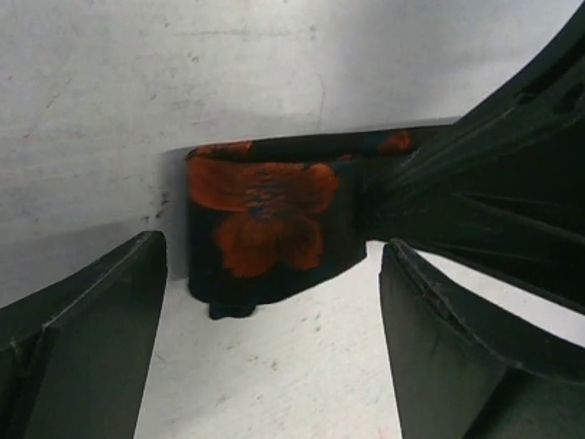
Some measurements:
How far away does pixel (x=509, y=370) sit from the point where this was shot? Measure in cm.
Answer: ~6.6 centimetres
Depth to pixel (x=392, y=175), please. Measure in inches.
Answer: ~7.2 inches
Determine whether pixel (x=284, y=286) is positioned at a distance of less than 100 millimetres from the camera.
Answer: no
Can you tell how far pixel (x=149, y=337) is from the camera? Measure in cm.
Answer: ~13.8 centimetres
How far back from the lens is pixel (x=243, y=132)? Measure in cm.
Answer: ~18.1 centimetres
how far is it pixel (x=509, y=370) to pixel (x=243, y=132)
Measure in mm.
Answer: ~130 millimetres
